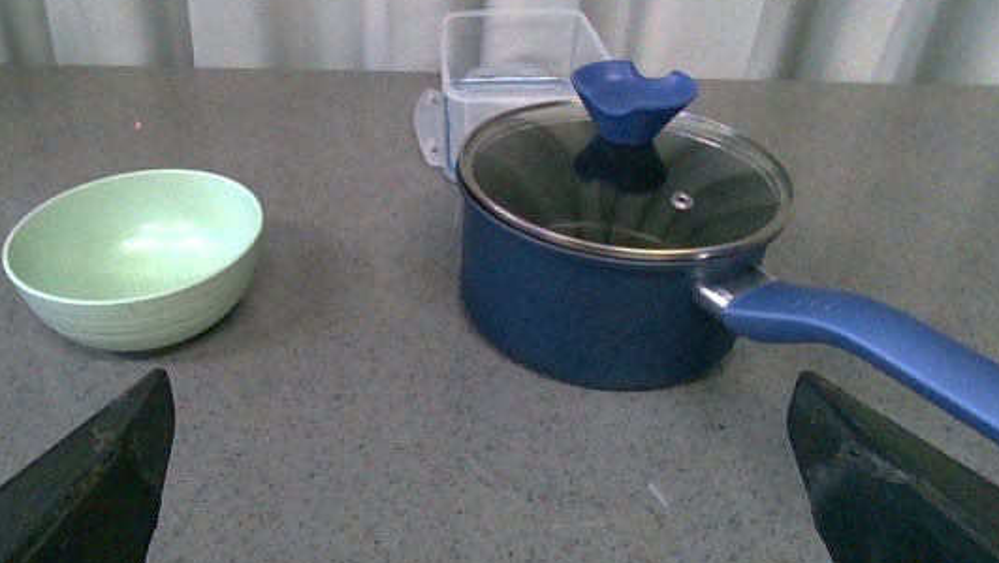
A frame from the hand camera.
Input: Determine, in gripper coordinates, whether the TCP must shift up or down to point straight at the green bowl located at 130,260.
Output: down
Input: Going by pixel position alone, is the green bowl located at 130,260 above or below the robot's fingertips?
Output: above
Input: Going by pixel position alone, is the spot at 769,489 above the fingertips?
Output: no
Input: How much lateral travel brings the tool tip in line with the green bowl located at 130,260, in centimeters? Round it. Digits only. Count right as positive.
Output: -17
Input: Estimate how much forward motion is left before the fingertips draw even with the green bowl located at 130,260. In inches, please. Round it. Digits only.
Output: 12
